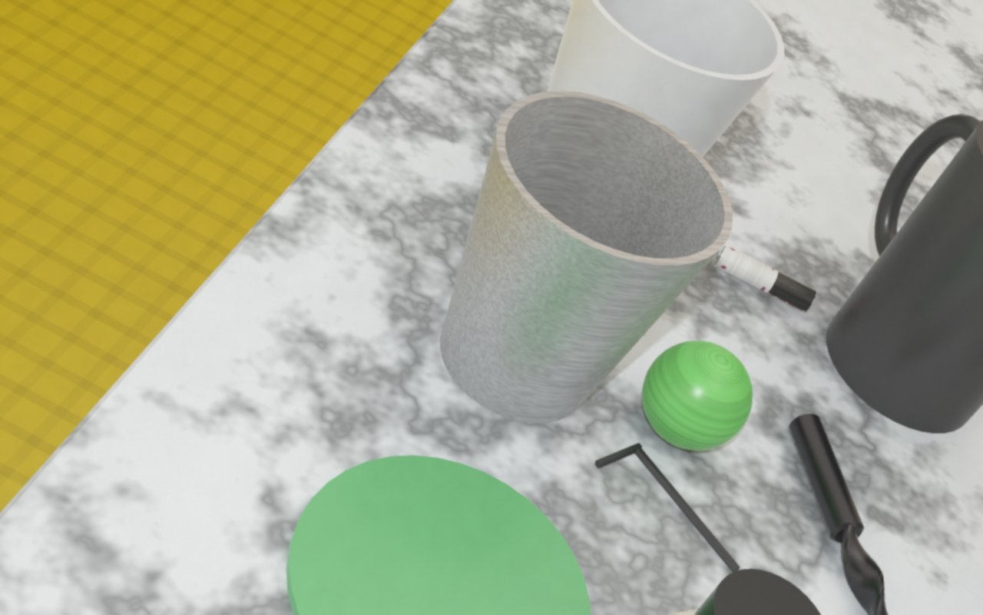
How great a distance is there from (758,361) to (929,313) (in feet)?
0.228

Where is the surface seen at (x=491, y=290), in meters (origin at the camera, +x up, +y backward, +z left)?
(0.005, -0.446, 0.000)

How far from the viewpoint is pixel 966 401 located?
1.795ft

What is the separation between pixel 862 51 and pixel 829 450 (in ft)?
1.159

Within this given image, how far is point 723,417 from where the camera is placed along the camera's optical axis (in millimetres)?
476

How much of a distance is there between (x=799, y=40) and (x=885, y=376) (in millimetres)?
283

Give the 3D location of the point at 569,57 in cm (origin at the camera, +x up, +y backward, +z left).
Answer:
(10.0, -54.6, -3.1)

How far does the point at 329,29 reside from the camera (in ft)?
6.958

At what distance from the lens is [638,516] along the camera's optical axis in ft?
1.539

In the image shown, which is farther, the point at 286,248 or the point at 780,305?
the point at 780,305

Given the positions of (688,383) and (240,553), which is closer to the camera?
(240,553)

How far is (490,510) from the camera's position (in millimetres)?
442

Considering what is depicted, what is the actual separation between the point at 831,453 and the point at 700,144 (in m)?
0.135

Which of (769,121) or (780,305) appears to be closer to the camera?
(780,305)

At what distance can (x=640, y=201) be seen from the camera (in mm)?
483

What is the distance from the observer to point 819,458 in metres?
0.506

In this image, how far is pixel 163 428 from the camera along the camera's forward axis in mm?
424
